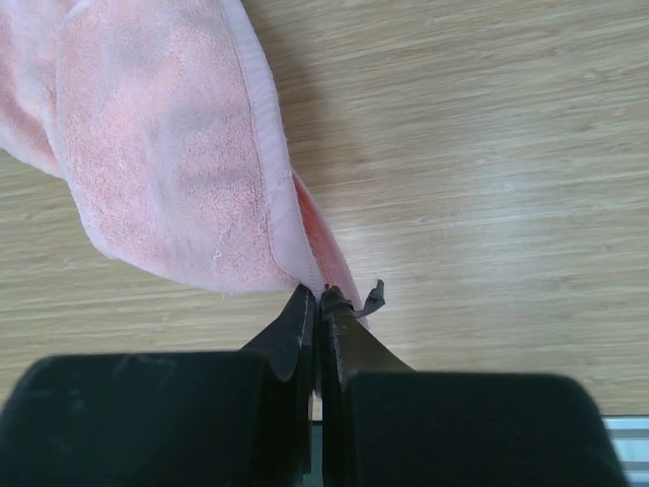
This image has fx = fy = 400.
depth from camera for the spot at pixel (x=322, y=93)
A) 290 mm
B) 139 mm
A
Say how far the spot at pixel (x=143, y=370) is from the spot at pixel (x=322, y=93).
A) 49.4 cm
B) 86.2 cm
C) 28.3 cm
C
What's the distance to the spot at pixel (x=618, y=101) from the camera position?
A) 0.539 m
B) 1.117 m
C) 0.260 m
C
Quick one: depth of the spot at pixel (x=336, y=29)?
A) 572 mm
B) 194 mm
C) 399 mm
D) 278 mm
D
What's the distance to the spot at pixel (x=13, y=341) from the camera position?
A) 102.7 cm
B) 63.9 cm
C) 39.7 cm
C
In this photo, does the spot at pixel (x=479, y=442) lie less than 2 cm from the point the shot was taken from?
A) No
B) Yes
A
